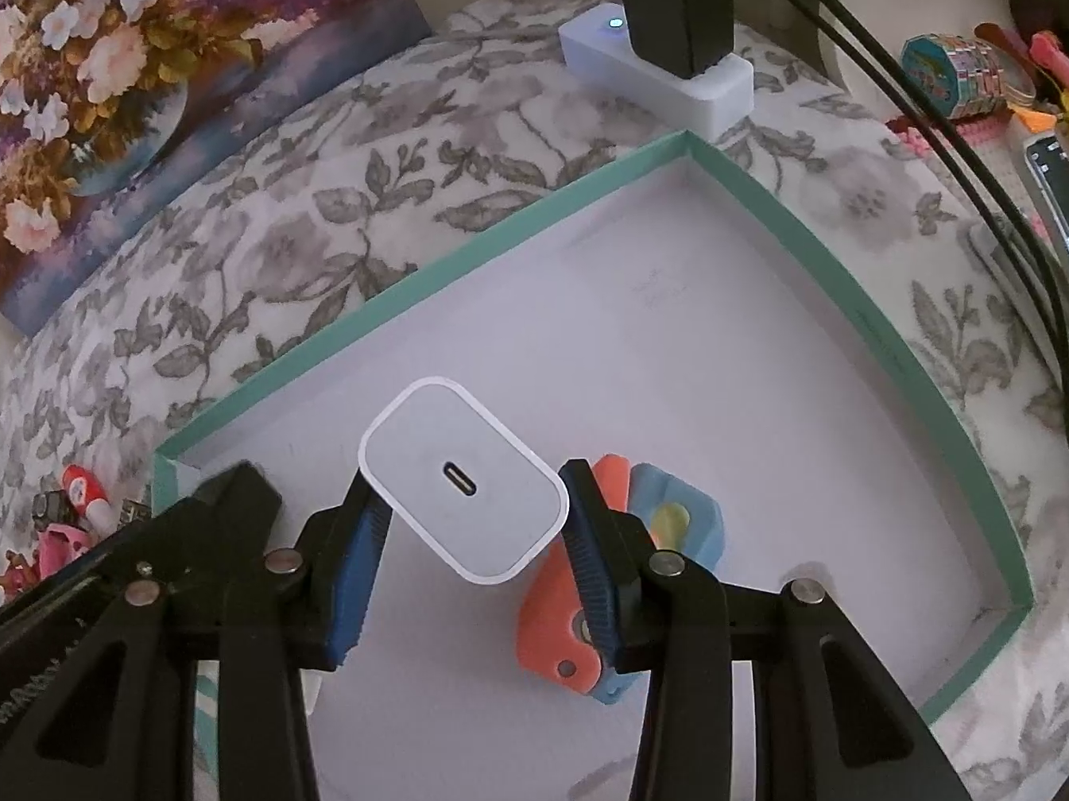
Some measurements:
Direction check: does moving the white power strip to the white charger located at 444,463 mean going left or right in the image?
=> Left
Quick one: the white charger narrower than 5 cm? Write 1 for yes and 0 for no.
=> 1
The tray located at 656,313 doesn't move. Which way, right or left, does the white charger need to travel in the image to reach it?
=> Right
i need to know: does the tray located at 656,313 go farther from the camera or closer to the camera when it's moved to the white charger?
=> Closer
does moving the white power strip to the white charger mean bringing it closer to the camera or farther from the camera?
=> Closer
